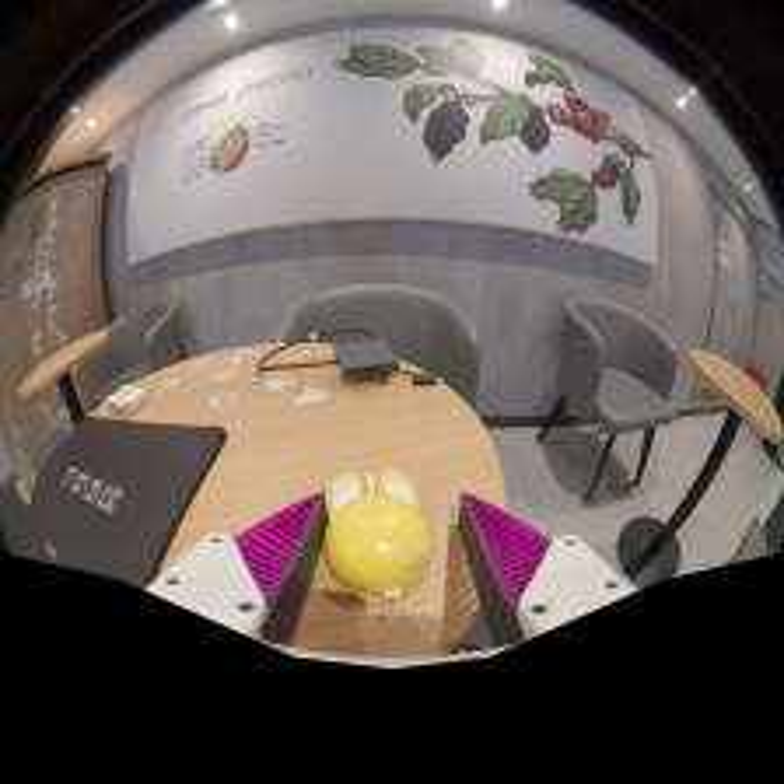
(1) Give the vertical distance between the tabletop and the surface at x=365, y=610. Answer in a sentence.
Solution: It's 0.0 centimeters up.
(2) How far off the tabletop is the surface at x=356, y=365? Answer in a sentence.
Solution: Its height is 2.7 centimeters.
